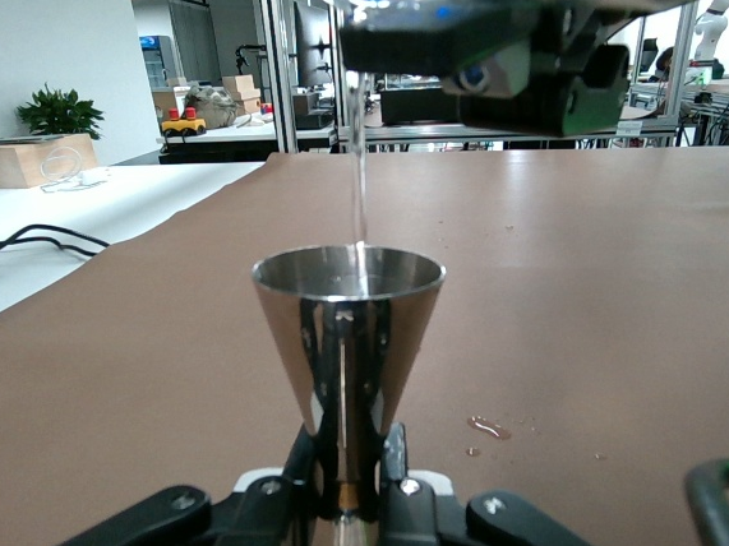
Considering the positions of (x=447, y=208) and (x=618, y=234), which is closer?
(x=618, y=234)

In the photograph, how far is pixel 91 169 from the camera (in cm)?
132.0

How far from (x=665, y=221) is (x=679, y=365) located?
0.37 metres

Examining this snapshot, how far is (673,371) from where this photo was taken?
0.34 meters

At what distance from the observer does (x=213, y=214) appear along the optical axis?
806 mm

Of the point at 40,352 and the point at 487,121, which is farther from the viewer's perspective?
the point at 40,352

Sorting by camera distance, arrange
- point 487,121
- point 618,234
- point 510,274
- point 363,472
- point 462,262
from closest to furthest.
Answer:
point 363,472, point 487,121, point 510,274, point 462,262, point 618,234

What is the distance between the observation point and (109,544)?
0.10 m

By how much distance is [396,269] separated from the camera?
13.4 centimetres

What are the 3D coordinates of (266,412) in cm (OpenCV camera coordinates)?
(-6.5, 9.3, 32.9)

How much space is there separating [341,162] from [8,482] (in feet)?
3.19

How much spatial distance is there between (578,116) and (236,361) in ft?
0.98

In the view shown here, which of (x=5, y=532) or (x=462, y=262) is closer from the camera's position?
(x=5, y=532)

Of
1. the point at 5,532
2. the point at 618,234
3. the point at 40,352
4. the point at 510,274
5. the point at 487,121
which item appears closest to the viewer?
the point at 487,121

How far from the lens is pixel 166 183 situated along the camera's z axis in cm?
111.1

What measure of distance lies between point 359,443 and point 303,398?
17mm

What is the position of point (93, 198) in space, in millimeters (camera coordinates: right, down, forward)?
(-546, -151, 1017)

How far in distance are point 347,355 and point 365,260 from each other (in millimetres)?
40

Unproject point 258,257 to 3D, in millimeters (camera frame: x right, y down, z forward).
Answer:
(-129, -19, 612)

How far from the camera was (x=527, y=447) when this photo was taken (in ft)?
0.93

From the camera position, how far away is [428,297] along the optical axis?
105 millimetres

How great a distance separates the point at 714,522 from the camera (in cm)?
22.7

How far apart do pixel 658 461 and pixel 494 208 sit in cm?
52.2
